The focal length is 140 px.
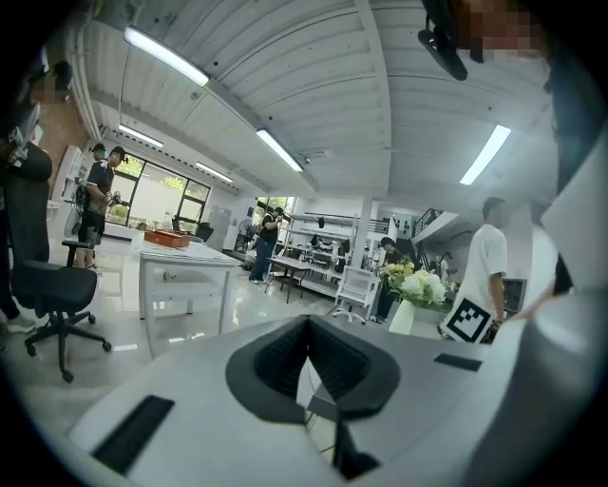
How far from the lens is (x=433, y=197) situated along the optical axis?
2.547 m

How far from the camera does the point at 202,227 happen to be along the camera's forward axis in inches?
108.21

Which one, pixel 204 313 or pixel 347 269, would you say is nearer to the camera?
pixel 204 313

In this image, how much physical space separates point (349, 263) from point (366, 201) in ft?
5.337

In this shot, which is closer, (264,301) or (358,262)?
(264,301)

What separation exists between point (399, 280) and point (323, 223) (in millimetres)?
2826

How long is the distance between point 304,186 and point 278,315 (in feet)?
12.002

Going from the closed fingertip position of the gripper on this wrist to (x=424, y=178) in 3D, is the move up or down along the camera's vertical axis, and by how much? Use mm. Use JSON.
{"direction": "up", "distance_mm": 1393}

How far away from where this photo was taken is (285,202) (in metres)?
5.217

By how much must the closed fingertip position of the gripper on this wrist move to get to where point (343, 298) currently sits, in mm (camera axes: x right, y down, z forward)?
(602, 779, 1962)

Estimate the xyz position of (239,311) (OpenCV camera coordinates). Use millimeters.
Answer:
(-846, 895, 1700)

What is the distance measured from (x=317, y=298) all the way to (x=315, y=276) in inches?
43.82

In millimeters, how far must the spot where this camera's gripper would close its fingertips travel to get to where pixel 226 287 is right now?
955

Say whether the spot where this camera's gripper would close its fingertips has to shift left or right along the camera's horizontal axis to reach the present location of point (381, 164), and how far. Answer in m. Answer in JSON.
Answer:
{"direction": "right", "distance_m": 1.487}

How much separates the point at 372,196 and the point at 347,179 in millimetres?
769

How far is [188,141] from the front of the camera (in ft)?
7.449

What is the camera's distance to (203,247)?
3.647 ft

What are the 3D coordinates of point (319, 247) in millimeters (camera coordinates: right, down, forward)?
(380, 88, 3366)

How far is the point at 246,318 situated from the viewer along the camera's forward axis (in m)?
1.586

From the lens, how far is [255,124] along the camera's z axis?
1.806 meters

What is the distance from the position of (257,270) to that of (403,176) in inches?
147.02

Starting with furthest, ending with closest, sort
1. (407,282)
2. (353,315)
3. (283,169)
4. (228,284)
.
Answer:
(283,169), (353,315), (228,284), (407,282)

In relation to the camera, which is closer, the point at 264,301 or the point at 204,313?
the point at 204,313

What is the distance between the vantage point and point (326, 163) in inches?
111.17

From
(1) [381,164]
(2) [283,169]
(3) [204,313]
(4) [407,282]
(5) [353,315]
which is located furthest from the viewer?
(2) [283,169]

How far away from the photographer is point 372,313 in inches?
100.43

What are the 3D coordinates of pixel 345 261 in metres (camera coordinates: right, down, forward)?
(0.889, 0.364, 2.966)
